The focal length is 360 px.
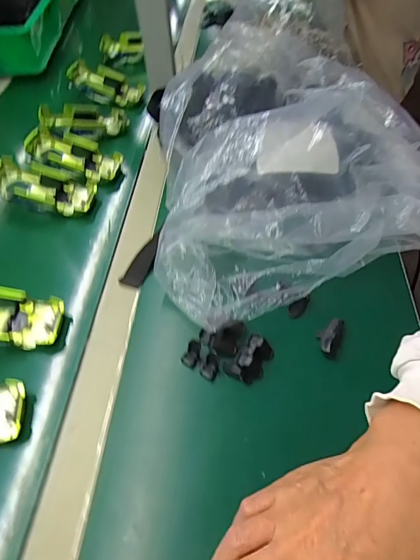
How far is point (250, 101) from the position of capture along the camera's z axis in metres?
0.483

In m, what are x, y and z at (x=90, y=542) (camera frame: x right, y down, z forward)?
(-0.090, 0.199, 0.276)

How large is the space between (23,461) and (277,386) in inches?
9.35

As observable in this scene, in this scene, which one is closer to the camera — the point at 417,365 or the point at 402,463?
the point at 402,463

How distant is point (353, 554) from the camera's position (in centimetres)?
19.9

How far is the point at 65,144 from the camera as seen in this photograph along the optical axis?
55.0 centimetres

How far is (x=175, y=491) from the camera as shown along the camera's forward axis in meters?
0.297

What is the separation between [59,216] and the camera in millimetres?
496

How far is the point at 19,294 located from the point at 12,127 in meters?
0.524

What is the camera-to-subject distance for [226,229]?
15.41 inches

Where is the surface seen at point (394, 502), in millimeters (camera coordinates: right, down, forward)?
(107, 130, 213)

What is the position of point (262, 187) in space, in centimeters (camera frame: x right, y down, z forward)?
(6.2, -11.1, 43.8)

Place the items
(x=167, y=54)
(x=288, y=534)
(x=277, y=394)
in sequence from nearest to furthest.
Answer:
(x=288, y=534)
(x=277, y=394)
(x=167, y=54)

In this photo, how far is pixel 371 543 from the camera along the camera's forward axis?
0.202 meters

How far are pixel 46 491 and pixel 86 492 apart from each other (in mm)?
32

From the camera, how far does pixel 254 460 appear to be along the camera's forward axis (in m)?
0.311

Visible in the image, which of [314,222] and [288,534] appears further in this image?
[314,222]

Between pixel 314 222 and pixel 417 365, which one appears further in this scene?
pixel 314 222

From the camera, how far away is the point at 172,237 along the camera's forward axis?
14.94 inches

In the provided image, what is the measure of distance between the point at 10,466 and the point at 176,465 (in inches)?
5.80

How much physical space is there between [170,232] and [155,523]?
0.839 feet

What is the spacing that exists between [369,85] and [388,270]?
0.218 metres

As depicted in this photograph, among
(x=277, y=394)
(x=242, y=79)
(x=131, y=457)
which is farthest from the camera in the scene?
(x=242, y=79)
